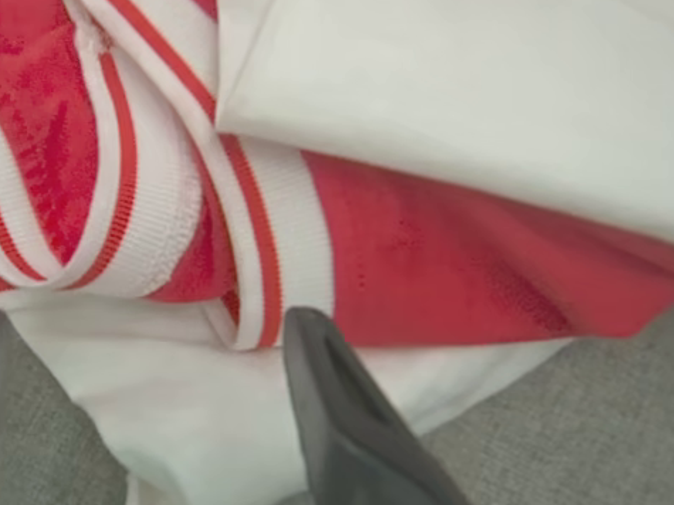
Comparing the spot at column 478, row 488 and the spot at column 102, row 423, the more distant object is the spot at column 478, row 488.
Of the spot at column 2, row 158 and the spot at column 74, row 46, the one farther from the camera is the spot at column 74, row 46.
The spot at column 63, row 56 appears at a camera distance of 142 millimeters.
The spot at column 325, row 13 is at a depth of 136 millimeters.
